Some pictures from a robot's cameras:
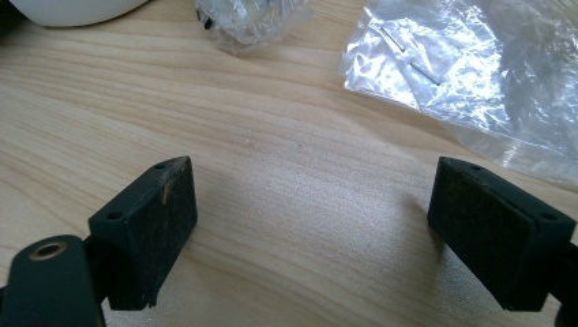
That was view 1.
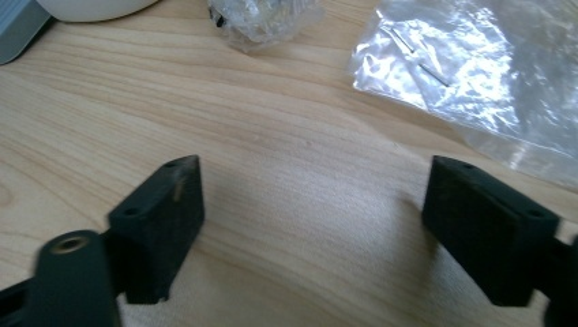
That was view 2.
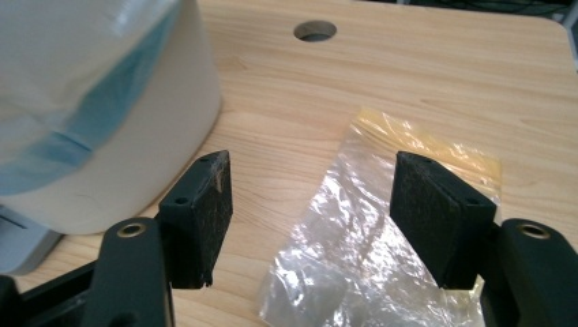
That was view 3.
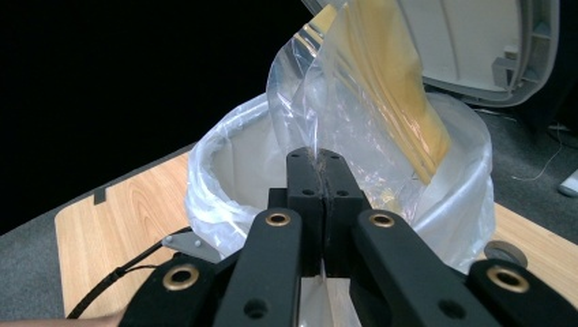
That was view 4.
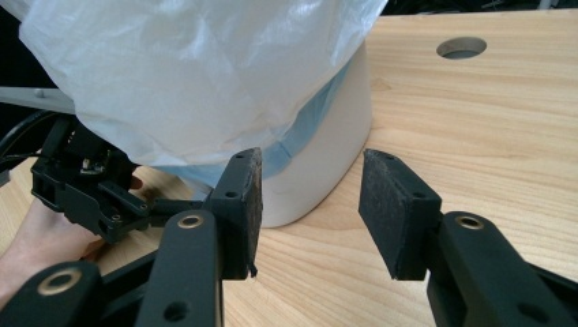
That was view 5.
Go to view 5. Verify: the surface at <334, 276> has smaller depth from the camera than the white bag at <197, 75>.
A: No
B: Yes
A: No
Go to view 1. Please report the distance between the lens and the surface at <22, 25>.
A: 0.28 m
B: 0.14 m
B: 0.14 m
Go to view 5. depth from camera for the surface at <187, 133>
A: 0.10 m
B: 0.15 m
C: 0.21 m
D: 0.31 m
B: 0.15 m
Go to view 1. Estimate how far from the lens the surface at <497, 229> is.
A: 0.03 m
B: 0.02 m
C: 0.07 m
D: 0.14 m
C: 0.07 m
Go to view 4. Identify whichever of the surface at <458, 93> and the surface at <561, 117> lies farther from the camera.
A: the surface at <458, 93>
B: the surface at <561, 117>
B: the surface at <561, 117>
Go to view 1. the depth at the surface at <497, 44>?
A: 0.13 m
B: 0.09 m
A: 0.13 m
